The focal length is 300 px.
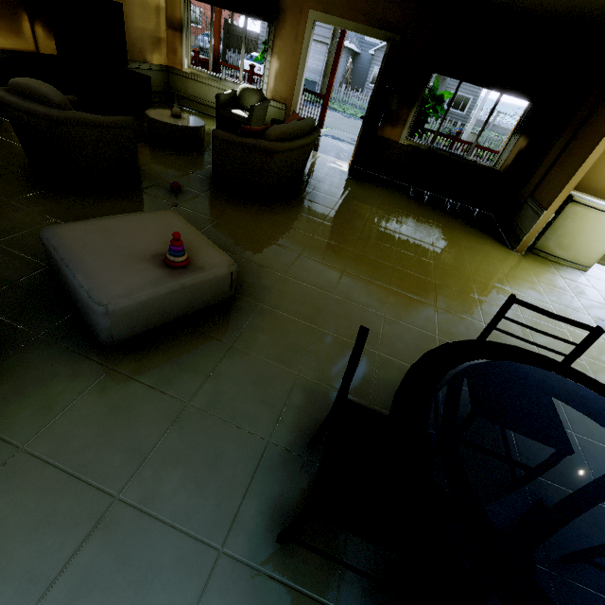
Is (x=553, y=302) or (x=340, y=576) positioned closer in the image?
(x=340, y=576)

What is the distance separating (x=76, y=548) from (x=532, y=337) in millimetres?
3771

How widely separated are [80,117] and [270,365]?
2.81m

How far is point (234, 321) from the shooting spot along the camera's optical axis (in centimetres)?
225

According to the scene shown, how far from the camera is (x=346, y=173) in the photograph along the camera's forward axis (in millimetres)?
6082

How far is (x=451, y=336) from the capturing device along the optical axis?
2752 millimetres

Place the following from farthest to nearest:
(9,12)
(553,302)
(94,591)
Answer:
(9,12) > (553,302) > (94,591)

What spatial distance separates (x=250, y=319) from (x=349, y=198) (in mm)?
3418

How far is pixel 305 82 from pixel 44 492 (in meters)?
28.2

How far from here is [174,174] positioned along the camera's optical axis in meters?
4.04

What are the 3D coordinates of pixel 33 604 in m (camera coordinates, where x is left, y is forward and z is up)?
(0.91, 1.03, -1.03)

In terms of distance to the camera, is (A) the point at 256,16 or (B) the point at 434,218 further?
(A) the point at 256,16

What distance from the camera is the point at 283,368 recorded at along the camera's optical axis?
2029 mm

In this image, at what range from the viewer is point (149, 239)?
6.95ft

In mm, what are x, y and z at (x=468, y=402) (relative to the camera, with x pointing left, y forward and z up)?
(-1201, 2189, -722)

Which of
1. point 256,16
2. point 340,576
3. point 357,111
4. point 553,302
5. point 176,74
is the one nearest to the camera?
point 340,576

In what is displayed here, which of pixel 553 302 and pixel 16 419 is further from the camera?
pixel 553 302

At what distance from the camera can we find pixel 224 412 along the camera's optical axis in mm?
1699

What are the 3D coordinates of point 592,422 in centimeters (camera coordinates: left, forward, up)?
(-224, 234, -92)

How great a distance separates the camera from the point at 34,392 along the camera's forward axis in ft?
5.06

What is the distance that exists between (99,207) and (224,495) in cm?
294

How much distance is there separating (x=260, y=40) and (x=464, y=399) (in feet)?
98.6

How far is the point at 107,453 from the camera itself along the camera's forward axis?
1.42 metres
